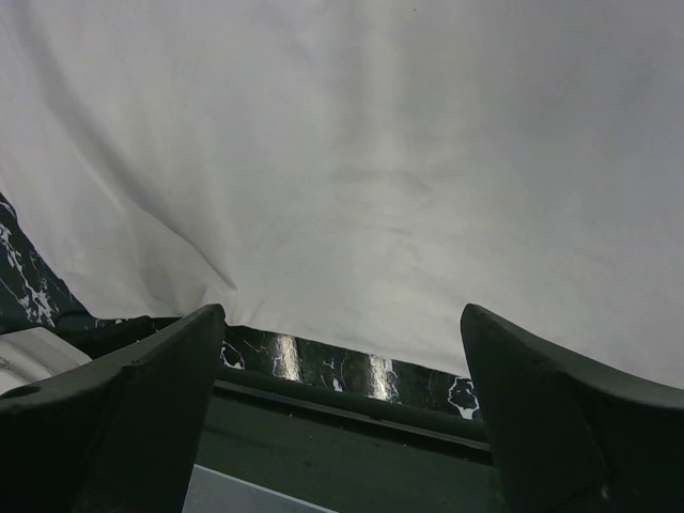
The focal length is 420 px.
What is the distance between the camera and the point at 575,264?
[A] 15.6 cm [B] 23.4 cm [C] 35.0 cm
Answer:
B
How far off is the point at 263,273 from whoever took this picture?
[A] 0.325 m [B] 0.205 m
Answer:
A
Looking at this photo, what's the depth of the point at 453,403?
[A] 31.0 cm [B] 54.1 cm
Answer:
A
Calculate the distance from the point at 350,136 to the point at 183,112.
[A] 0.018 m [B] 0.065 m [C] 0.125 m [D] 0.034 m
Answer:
C
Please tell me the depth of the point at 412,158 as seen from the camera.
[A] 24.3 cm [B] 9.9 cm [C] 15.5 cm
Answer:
A
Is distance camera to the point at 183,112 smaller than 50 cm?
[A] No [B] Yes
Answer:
B
